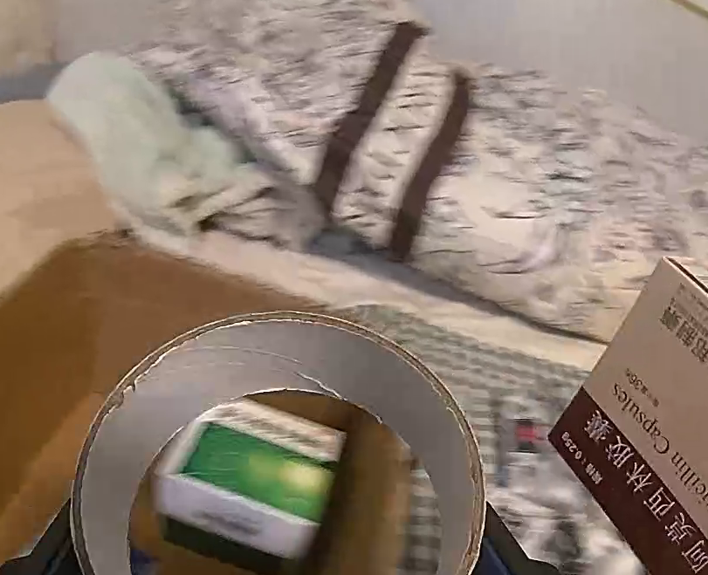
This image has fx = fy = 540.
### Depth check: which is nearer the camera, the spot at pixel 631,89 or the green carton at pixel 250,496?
the green carton at pixel 250,496

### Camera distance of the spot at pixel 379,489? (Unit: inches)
roughly 9.6 inches

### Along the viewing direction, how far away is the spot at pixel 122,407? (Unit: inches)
roughly 4.0 inches

